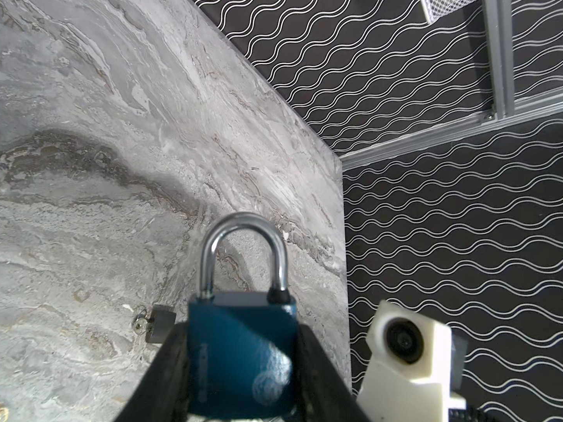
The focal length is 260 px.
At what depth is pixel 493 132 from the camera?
71.5 cm

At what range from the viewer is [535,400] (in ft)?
1.814

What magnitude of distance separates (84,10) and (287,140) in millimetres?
431

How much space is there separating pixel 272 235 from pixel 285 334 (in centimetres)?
3.0

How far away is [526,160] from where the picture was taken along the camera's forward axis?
662 millimetres

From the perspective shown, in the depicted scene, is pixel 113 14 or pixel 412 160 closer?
pixel 113 14

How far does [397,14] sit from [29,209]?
63.4 cm

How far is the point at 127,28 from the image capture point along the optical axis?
0.310 m

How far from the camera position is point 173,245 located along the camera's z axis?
331 mm

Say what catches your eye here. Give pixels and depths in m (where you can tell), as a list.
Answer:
- metal ring (140,324)
- steel shackle (245,250)
- blue padlock (241,351): 0.082 m

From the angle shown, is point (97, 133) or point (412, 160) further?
point (412, 160)

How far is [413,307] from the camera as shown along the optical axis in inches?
27.60

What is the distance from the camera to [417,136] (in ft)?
2.615

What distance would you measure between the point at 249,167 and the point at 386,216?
489 millimetres

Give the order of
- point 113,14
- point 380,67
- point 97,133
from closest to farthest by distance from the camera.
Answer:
point 97,133
point 113,14
point 380,67

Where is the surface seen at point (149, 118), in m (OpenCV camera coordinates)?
(-0.180, -0.117, 0.323)

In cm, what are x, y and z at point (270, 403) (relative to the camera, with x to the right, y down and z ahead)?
(-0.3, 4.1, 6.4)

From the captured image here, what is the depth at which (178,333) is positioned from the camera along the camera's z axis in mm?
84
